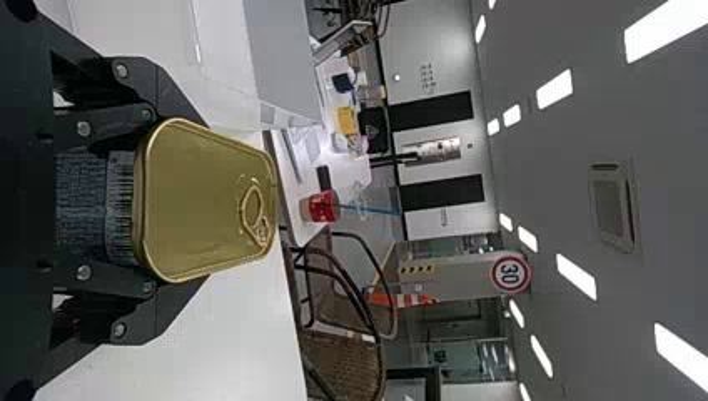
> How far off is pixel x=470, y=74 from whoever took this picture? Use a full sentence.
The distance from the camera to pixel x=470, y=74 is 7.61 m.
> Could you estimate how far pixel x=116, y=156 is from the camera? Use a full sentence.
The depth at pixel x=116, y=156 is 0.12 m.
> Which lies at a shorter distance from the camera: pixel x=445, y=229 or pixel x=116, y=233? Use a full sentence.
Of the two, pixel x=445, y=229 and pixel x=116, y=233, the one nearest the camera is pixel x=116, y=233.
> what is distance of pixel x=463, y=74 to the camera
Use a full sentence.
In camera coordinates, pixel x=463, y=74 has a depth of 7.61 m.
> What's the range from the camera to pixel x=438, y=19? Use a full sentence.
Pixel x=438, y=19 appears at a camera distance of 7.47 m.
> Camera distance of pixel x=485, y=151? Use a full sentence.
The range from the camera to pixel x=485, y=151 is 7.81 m.
